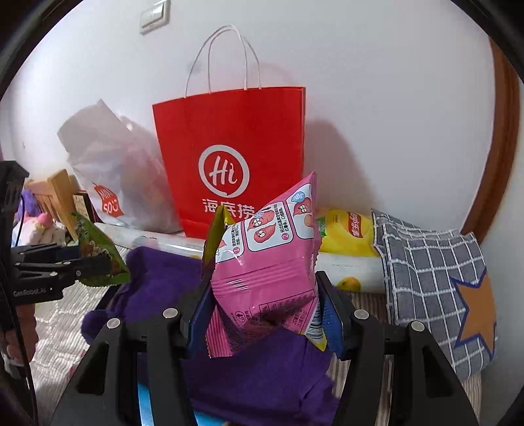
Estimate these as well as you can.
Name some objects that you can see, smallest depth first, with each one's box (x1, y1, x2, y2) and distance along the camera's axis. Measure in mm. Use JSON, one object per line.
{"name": "purple towel", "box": [82, 247, 338, 426], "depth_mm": 182}
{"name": "red paper bag", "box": [153, 81, 305, 239], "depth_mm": 253}
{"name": "white plastic bag", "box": [58, 100, 180, 233], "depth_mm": 290}
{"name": "yellow chip bag", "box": [316, 209, 378, 257], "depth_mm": 334}

